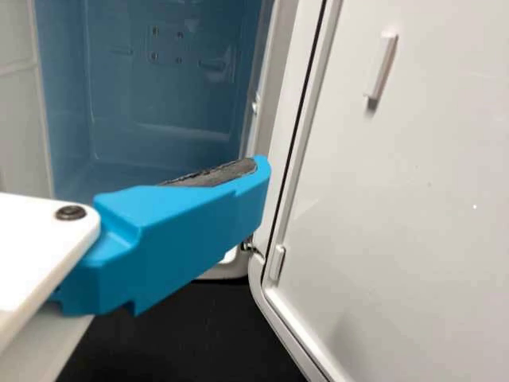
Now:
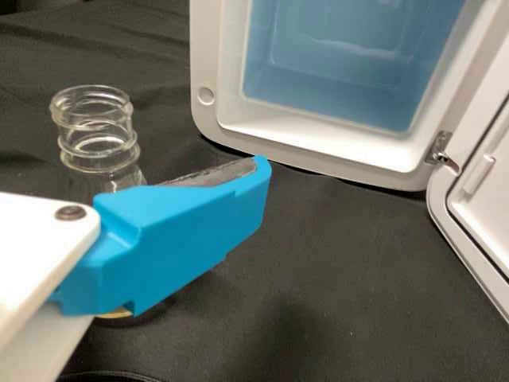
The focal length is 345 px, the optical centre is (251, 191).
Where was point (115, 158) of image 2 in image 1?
out of view
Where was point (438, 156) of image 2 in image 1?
[248, 247]
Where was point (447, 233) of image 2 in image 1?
[267, 317]
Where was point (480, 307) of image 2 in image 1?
out of view
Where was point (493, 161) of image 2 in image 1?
[283, 250]
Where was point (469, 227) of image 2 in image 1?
[280, 311]
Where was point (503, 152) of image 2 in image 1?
[289, 243]
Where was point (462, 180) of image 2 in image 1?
[267, 268]
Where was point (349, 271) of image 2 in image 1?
out of view
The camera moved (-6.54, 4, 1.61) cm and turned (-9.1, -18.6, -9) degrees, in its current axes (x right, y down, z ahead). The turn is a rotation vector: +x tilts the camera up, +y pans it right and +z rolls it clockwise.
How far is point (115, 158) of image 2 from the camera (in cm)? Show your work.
Match in image 1: out of view, so can't triangulate
Depth ~ 17.9 cm
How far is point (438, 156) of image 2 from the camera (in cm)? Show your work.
Match in image 1: (248, 247)
Lens distortion: small
Without the rotation = (248, 247) rotated by (9.1, 18.6, 9) degrees = (358, 201)
Disparity in x = 358 - 438 = -80 px
Pixels from centre = 358 - 251 = 107 px
Depth = (focal length * move right - pixels from centre * move ahead) / disparity = (345 * (-6.54) - 107 * 1.61) / (-80) = (-2256.3 - 172.27) / (-80) = -2428.57 / (-80) = 30.4 cm
